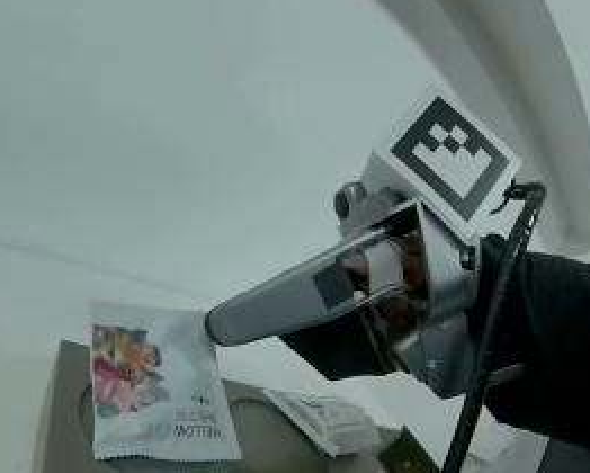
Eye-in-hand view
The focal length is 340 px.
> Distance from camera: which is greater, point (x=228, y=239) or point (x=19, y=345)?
point (x=228, y=239)
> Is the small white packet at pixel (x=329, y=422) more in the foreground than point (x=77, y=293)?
yes
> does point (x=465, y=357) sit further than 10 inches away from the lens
no
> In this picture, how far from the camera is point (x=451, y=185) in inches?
7 inches
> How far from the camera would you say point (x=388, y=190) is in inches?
8 inches
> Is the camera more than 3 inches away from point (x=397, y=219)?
yes
